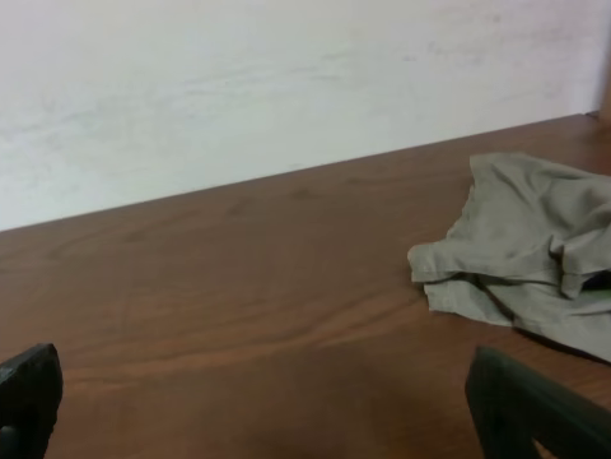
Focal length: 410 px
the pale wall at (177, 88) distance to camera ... 521 millimetres.
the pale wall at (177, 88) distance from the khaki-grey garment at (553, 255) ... 449 millimetres.
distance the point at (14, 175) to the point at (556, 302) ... 631 millimetres.
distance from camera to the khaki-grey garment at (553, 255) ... 288 millimetres.
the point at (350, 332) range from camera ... 332 millimetres.
